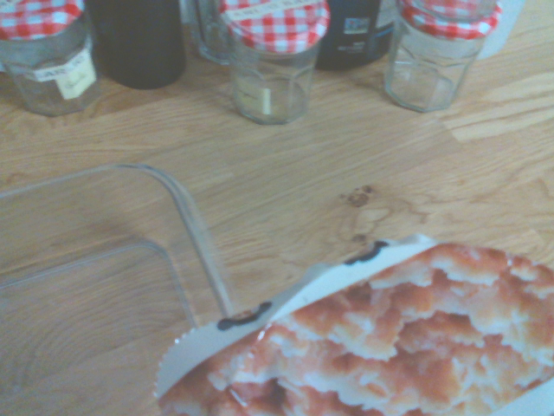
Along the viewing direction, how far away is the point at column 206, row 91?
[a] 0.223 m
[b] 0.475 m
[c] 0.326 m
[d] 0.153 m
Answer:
[b]
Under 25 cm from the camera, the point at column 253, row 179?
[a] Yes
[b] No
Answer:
[b]
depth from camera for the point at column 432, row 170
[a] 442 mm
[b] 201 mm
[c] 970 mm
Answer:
[a]
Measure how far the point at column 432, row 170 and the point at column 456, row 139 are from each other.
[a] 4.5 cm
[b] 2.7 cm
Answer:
[a]
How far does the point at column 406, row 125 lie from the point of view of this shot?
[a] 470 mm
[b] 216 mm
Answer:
[a]
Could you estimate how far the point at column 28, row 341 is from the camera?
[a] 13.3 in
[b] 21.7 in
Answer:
[a]
